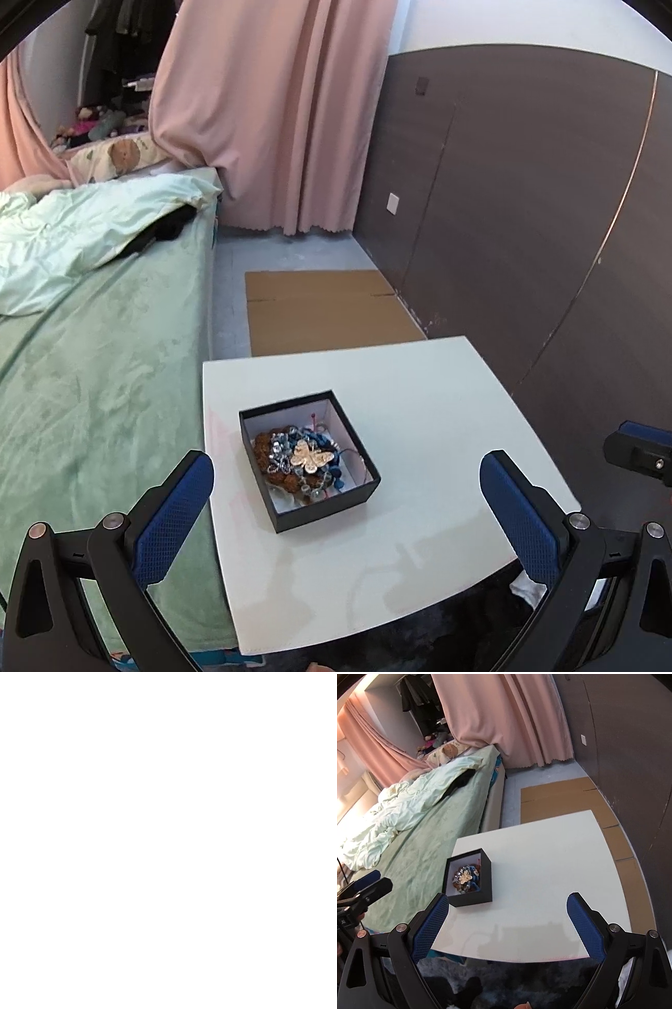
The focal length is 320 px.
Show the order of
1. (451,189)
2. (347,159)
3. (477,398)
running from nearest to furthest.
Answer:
1. (477,398)
2. (451,189)
3. (347,159)

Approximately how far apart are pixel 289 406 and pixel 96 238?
0.618 metres

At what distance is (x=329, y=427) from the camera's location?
0.351 meters

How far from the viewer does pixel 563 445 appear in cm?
64.0

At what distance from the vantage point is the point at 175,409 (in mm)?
354

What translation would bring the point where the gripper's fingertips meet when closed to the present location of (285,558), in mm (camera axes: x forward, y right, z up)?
(114, -52, -162)

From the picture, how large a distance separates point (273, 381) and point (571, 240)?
2.449 ft

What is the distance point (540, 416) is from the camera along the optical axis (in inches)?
28.52

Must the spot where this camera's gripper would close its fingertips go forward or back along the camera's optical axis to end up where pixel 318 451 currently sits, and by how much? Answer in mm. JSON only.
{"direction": "forward", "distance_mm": 167}

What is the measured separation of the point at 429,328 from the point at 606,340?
744 millimetres

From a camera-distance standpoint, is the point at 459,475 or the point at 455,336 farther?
the point at 455,336

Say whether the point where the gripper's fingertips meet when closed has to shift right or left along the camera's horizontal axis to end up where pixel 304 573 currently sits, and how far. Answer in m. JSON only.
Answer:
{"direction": "left", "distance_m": 0.034}

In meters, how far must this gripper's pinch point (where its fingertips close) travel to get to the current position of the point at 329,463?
0.179

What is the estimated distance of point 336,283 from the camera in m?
1.477

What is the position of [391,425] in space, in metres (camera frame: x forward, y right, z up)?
(0.385, 0.069, -0.112)

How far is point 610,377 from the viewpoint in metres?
0.518

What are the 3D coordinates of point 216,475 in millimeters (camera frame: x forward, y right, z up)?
(297, -127, -144)

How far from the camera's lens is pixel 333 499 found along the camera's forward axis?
0.818ft

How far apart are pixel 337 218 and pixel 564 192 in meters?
1.312

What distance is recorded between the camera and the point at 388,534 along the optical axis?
0.274 m

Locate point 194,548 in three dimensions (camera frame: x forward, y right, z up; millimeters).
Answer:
(233, -139, -201)

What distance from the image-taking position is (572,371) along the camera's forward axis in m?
0.628

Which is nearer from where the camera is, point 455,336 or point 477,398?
point 477,398

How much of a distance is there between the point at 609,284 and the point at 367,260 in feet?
4.271

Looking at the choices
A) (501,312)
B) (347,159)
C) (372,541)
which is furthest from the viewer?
(347,159)

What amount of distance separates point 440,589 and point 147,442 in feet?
1.171

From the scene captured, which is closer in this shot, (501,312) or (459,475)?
(459,475)
